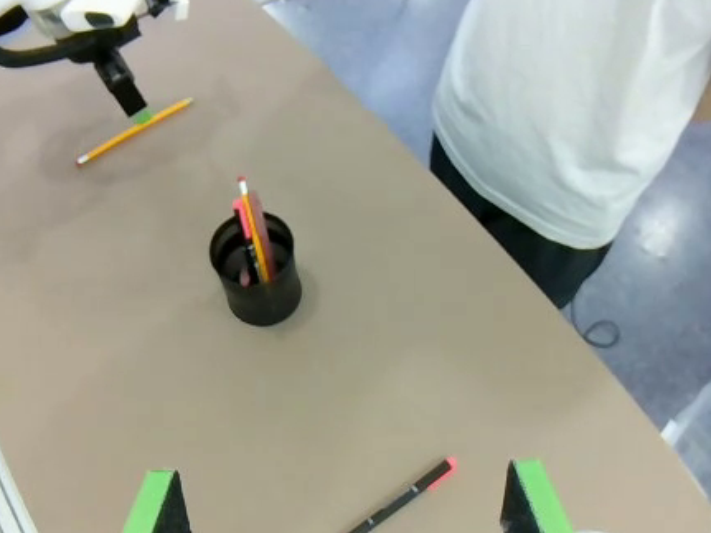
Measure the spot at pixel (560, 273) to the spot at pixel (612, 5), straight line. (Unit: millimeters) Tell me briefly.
distance from the spot at pixel (560, 273) to the spot at pixel (612, 5) is roughly 466 millimeters
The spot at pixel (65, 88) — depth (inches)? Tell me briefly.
The spot at pixel (65, 88) is at a depth of 31.9 inches.
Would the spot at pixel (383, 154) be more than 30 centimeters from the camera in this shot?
yes
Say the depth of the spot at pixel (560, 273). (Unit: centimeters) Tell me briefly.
Looking through the camera, the spot at pixel (560, 273) is about 88.9 centimeters away.
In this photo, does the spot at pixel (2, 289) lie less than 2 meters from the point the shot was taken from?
yes
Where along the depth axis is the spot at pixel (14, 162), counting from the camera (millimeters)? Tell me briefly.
From the lens, the spot at pixel (14, 162) is about 745 millimeters away.
